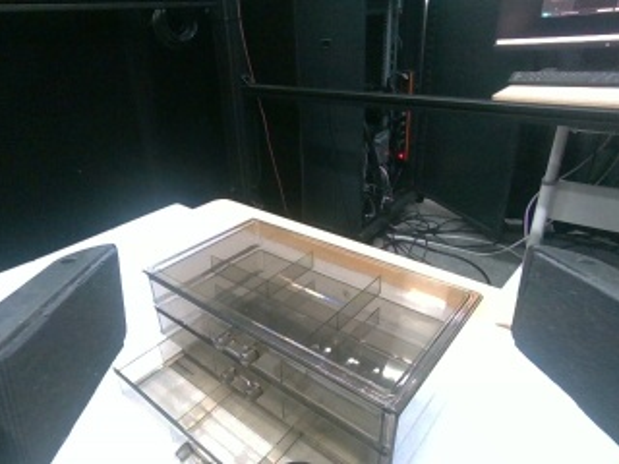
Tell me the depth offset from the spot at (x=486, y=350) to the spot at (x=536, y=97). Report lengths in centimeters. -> 70.9cm.
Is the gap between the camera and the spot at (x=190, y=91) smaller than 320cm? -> Yes.
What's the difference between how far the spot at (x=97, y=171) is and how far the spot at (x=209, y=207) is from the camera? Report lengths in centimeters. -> 37.7cm.
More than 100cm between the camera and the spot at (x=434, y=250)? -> Yes.
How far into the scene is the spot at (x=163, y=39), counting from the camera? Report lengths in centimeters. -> 117.0cm.
